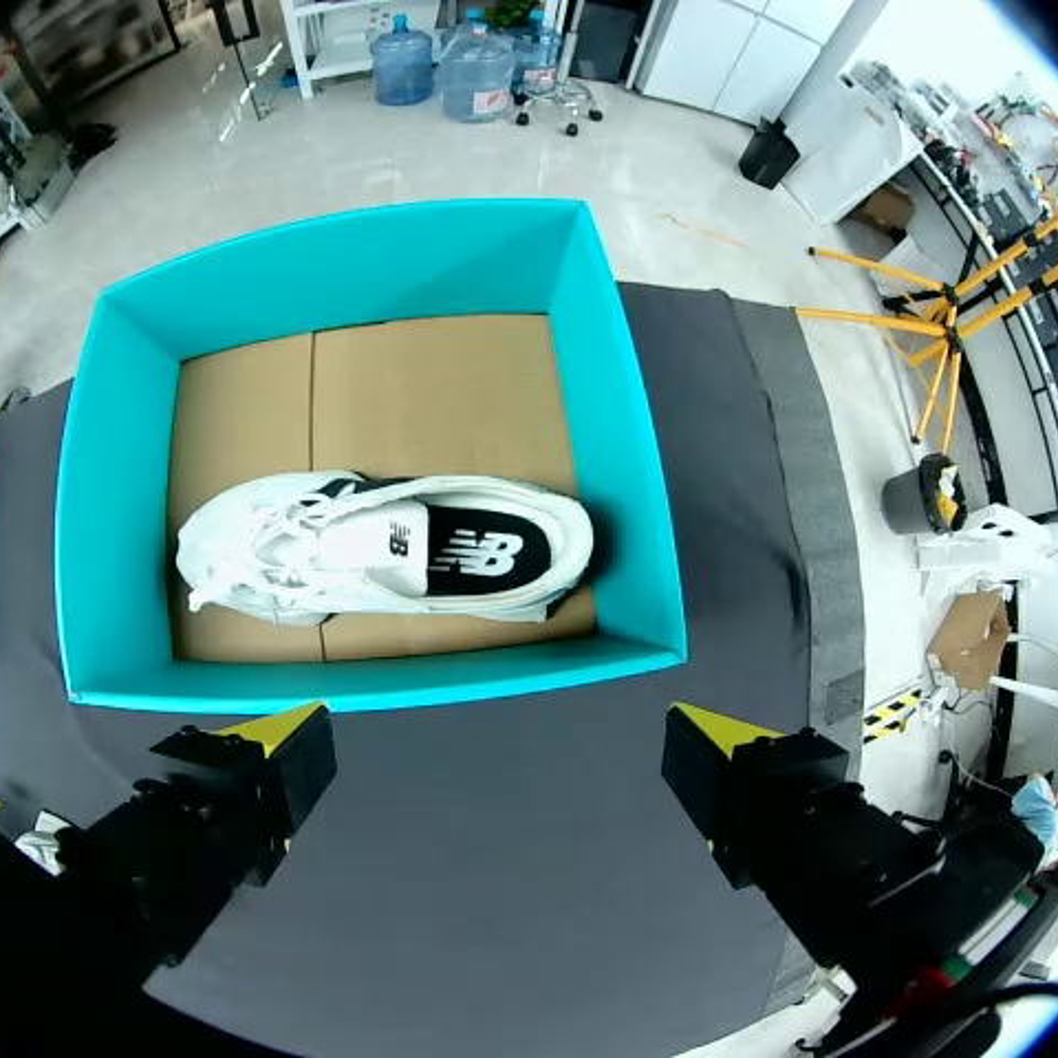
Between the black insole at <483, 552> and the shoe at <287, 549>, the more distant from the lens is the black insole.
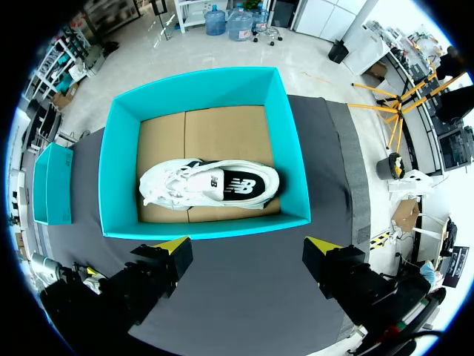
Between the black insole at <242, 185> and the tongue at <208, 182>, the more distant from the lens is the black insole.
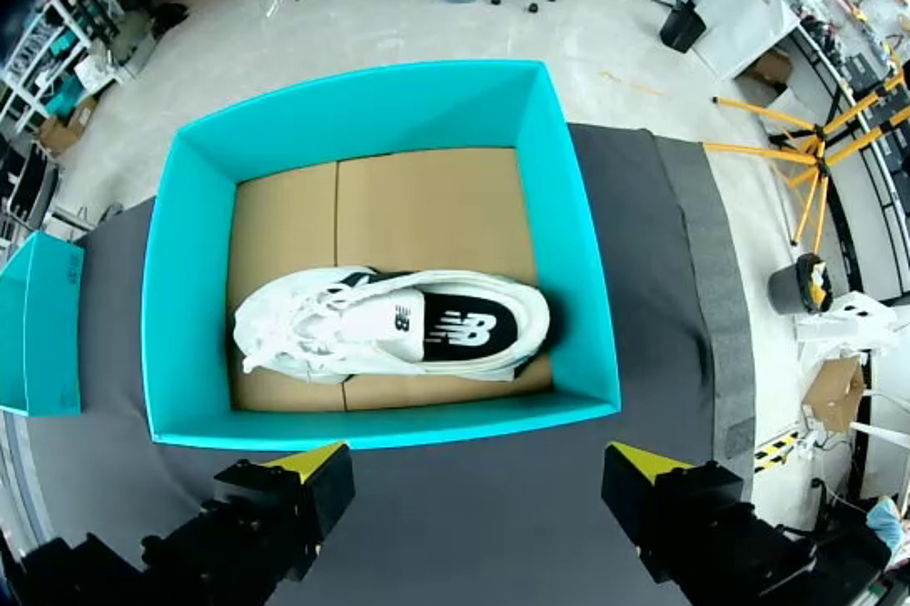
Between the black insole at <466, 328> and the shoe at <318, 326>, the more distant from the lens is the black insole.
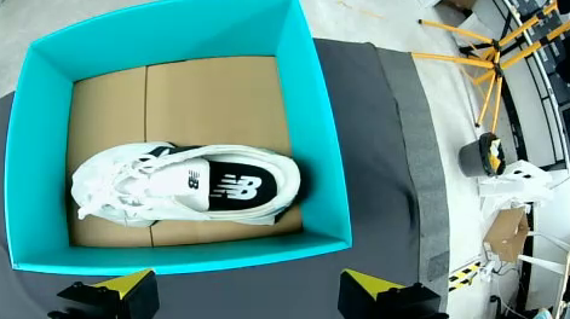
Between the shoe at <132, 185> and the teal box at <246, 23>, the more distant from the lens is the teal box.
